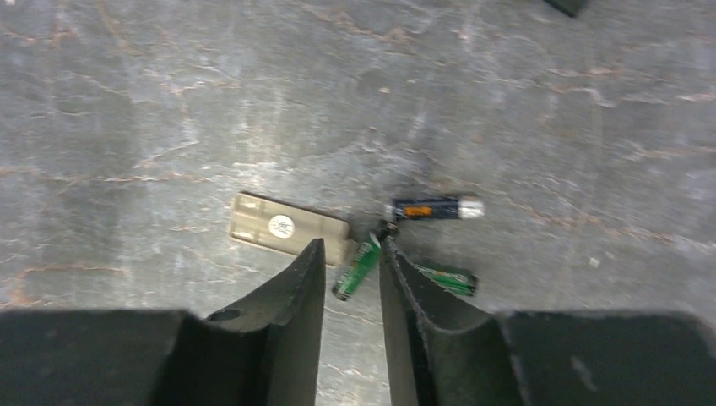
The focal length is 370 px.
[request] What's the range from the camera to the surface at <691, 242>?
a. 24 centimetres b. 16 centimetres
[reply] b
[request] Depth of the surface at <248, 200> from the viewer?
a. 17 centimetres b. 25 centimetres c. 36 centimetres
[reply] a
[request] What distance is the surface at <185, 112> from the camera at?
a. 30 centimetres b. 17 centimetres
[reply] b
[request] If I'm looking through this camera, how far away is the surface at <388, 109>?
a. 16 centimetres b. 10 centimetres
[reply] a
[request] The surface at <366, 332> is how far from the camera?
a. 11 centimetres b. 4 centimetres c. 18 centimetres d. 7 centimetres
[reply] c
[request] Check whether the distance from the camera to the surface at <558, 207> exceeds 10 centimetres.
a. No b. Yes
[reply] b
